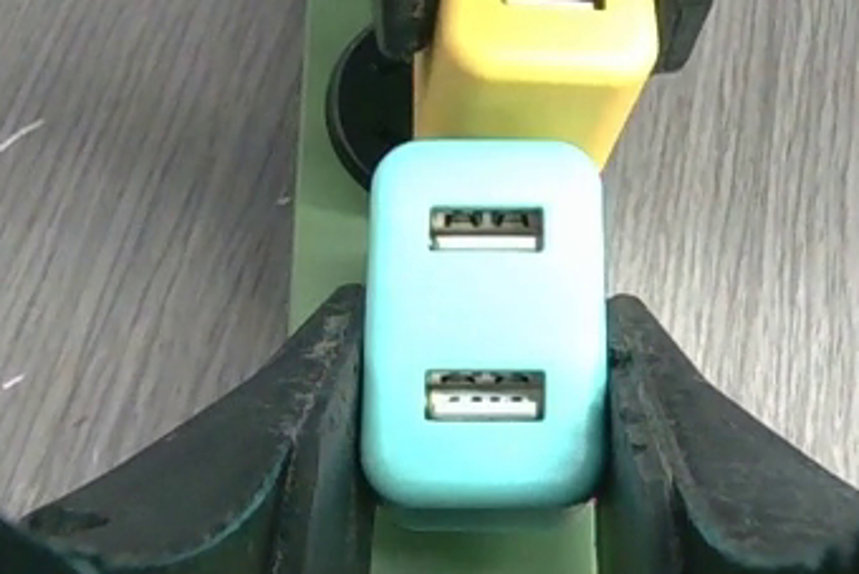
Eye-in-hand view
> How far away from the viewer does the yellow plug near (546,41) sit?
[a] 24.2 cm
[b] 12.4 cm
[b] 12.4 cm
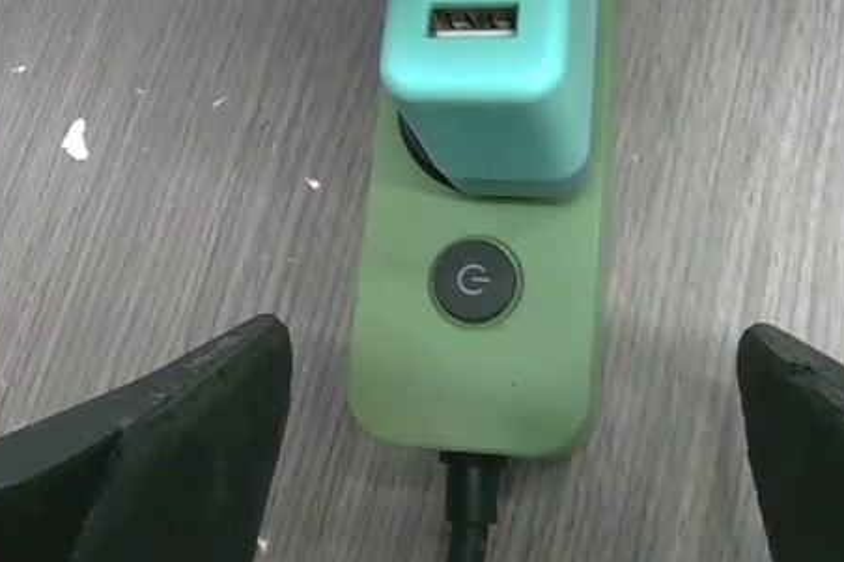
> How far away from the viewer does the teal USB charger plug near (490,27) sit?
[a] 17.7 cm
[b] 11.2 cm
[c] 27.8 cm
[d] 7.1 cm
[b] 11.2 cm
